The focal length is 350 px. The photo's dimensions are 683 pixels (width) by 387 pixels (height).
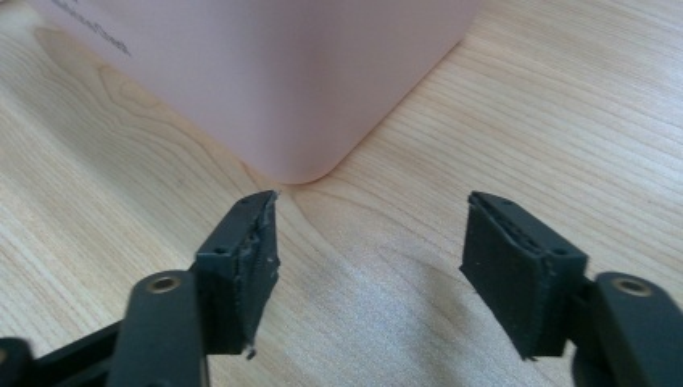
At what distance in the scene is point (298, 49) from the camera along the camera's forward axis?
8.8cm

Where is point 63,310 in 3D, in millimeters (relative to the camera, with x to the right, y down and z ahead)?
(-92, 39, 115)

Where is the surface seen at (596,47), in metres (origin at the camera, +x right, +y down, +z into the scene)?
(0.135, -0.077, 0.183)

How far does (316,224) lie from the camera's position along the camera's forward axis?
0.430 feet

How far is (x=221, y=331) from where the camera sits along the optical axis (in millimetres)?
69

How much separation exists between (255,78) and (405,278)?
7.9 centimetres

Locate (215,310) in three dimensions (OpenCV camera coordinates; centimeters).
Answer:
(-2.4, 2.3, 6.8)

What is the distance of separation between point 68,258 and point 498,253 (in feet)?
0.464

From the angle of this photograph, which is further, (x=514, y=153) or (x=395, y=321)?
(x=514, y=153)

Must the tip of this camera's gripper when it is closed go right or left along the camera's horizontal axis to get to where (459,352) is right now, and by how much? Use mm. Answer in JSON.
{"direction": "right", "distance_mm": 28}

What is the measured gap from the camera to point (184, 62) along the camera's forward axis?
0.112m

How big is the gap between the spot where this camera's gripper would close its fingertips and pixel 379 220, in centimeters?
2.0

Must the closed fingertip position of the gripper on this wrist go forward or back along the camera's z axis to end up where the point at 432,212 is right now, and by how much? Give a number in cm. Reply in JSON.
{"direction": "forward", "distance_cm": 2.1}

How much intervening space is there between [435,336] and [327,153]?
71mm

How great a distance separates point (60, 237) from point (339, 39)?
124 millimetres

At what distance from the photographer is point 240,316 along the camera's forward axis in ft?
0.224

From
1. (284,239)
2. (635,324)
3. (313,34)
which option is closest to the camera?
(635,324)

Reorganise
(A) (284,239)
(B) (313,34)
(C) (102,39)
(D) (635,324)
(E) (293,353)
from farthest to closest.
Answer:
(C) (102,39) > (A) (284,239) > (E) (293,353) > (B) (313,34) > (D) (635,324)

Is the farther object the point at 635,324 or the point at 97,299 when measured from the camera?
the point at 97,299

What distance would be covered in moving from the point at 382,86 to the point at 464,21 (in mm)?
69

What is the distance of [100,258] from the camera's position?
0.124 meters

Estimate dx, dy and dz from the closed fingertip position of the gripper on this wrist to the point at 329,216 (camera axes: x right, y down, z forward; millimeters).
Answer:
(-13, 2, 20)

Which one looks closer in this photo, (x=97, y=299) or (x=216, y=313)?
(x=216, y=313)

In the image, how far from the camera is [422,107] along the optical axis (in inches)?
6.35

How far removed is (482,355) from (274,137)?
95mm

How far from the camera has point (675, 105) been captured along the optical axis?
0.160 m

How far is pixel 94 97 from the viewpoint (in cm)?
16.7
